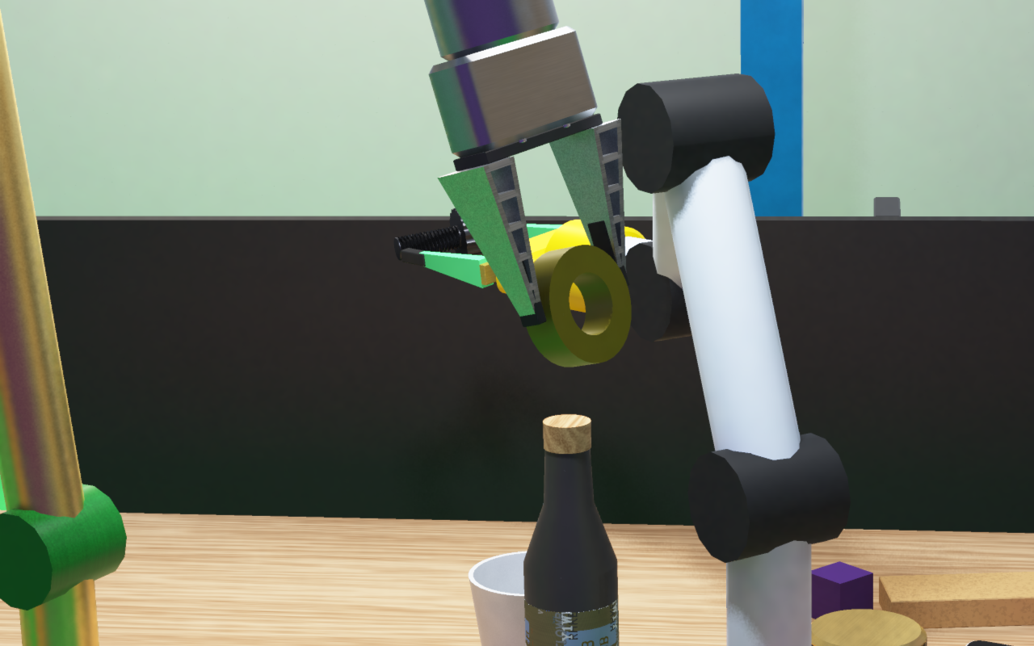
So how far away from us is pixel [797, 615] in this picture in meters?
1.44 metres.

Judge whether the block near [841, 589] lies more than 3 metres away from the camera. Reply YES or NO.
NO.

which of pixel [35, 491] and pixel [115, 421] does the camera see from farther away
Pixel [115, 421].

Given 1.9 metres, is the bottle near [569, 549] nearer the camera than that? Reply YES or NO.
YES.

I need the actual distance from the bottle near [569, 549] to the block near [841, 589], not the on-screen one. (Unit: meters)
0.35 metres.

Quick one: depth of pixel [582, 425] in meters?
1.38 metres.

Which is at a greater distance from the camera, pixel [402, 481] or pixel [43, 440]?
Pixel [402, 481].

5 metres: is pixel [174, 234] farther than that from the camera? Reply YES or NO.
NO.

